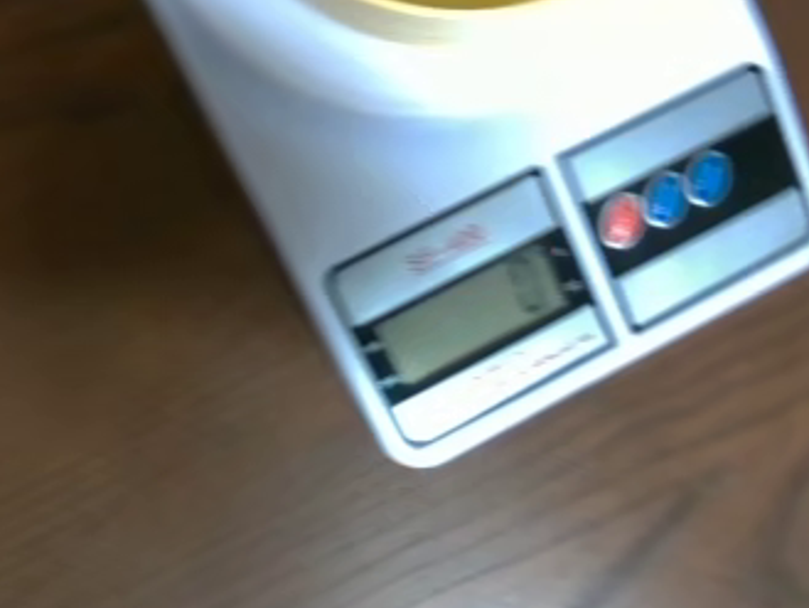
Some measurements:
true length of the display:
5.2cm
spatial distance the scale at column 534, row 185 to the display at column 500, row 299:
3.2cm
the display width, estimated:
1.9cm
